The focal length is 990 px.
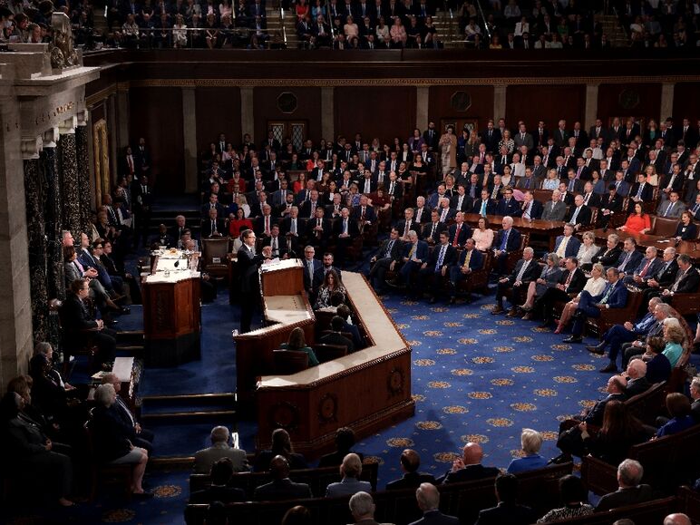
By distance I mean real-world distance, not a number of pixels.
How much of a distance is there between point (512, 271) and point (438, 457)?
667 cm

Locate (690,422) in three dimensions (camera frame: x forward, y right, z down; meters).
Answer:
(8.31, 2.89, 1.36)

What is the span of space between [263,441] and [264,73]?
575 inches

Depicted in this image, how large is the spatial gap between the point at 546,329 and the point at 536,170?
6169 millimetres

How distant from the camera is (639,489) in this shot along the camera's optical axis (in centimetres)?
689

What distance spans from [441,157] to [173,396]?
12442mm

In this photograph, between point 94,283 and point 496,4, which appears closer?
point 94,283

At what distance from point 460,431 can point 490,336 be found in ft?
11.7

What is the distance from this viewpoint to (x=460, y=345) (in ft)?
44.4

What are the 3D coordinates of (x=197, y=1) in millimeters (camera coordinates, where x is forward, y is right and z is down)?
(23435, -3623, -6194)

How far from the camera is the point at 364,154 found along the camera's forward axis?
21654 mm

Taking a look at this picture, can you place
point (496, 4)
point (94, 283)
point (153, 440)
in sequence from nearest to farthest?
point (153, 440)
point (94, 283)
point (496, 4)

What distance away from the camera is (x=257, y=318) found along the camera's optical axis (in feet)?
47.0

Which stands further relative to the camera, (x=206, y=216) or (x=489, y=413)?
(x=206, y=216)

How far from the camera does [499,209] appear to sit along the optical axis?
59.4ft

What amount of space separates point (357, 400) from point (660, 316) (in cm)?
373

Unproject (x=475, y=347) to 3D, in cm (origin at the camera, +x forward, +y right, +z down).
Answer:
(1340, 171, 116)

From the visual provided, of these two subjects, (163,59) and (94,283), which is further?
(163,59)

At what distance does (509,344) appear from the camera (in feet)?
44.5

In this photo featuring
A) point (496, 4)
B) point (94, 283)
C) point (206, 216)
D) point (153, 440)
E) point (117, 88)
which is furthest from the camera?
point (496, 4)

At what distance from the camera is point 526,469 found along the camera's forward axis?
774cm

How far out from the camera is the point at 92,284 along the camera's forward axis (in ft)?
43.7

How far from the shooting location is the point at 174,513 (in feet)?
28.3
